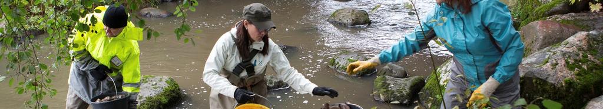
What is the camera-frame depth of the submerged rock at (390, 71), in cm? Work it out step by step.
Edge pixels: (377, 71), (408, 75)
True span across the line of sight ~ 39.7 cm
Apparent span = sqrt((408 - 377)**2 + (75 - 71)**2) = 31 px
Focal length ~ 560 px
Depth = focal length * true span / apparent span = 560 * 39.7 / 31 = 717.2 cm
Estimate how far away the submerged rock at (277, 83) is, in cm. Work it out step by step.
Edge pixels: (267, 86), (289, 86)
True span across the line of sight ~ 27.0 cm
Apparent span = 289 - 267 = 22 px
Depth = focal length * true span / apparent span = 560 * 27.0 / 22 = 687.3 cm
